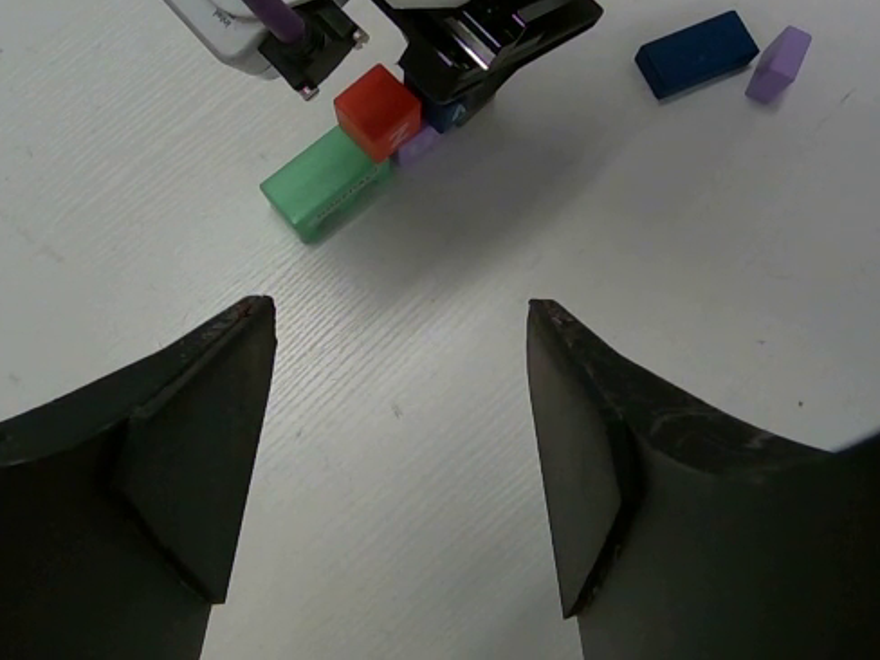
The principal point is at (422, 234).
Determine the 3D coordinates of the green bar in the camera frame, defined as x right, y down, z forward, and express them in cm.
Answer:
(-5.0, -2.3, 34.9)
